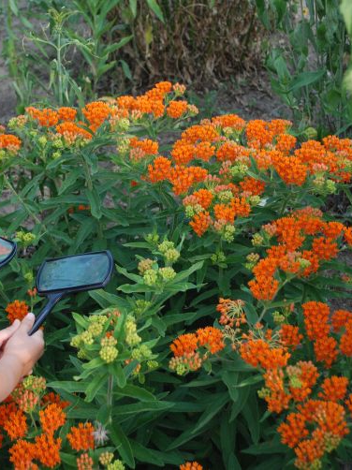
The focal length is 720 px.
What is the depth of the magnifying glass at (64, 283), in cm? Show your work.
Endpoints: (32, 325), (112, 271)
Real span ≈ 26.3 cm
Apparent span = √((112 − 32)² + (325 − 271)²) = 97 px
Depth = focal length × real span ÷ apparent span = 720 × 26.3 ÷ 97 = 195.2 cm
